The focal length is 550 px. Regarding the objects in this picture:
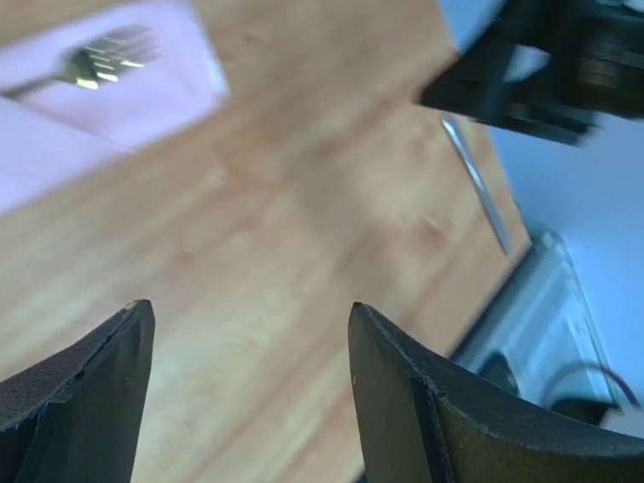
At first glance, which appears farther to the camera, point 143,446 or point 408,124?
point 408,124

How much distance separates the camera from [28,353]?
1.018 feet

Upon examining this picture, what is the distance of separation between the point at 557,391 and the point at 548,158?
0.973 ft

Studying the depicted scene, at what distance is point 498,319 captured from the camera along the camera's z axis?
66.3 centimetres

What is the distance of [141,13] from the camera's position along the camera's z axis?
0.35 meters

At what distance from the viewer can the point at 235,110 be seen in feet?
1.38

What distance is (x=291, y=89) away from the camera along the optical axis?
463mm

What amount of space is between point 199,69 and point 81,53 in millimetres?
82

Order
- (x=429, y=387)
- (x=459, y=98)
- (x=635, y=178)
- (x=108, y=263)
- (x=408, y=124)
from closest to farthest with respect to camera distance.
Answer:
(x=429, y=387), (x=108, y=263), (x=459, y=98), (x=408, y=124), (x=635, y=178)

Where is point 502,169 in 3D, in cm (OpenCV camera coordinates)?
(21.2, -8.6, 68.4)

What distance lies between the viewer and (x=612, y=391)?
86.0cm

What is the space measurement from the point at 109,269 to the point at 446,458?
1.028 feet

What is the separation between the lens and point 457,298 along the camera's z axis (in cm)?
61.0

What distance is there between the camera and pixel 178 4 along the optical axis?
0.36 m

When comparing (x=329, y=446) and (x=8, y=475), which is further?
(x=329, y=446)

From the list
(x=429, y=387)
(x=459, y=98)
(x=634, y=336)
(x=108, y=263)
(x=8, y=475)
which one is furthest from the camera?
(x=634, y=336)

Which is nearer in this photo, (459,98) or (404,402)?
(404,402)

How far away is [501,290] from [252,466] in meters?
0.38

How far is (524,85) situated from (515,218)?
0.35m

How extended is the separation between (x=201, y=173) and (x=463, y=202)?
12.99 inches

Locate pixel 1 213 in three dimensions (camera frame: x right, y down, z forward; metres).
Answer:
(-0.176, -0.016, 0.282)

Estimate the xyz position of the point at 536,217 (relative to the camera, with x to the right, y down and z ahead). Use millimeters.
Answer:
(283, -32, 773)

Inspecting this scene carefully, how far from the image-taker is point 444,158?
0.60 metres
